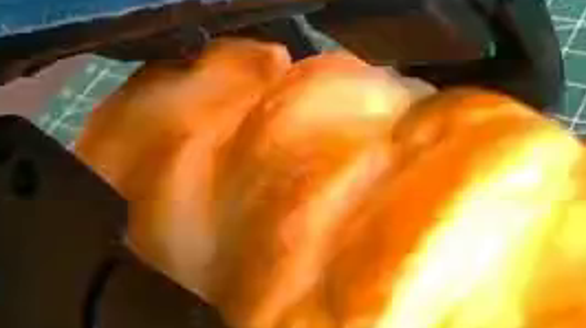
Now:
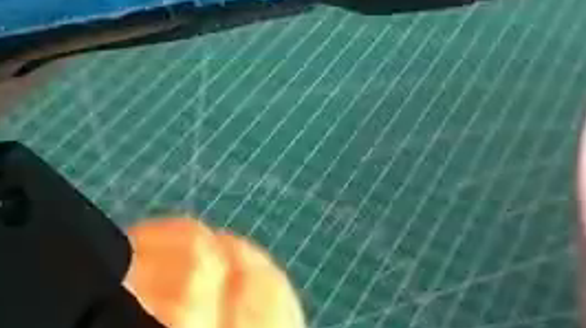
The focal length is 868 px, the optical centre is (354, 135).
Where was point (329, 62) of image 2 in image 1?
hidden
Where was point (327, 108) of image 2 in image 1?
hidden
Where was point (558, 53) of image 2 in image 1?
out of view
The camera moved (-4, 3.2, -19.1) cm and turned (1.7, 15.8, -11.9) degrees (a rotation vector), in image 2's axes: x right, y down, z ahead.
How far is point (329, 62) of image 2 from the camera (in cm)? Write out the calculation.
Match in image 1: hidden, so can't triangulate
Estimated depth ≈ 36.9 cm
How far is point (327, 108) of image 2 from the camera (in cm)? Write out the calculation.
Match in image 1: hidden, so can't triangulate
Estimated depth ≈ 34.9 cm
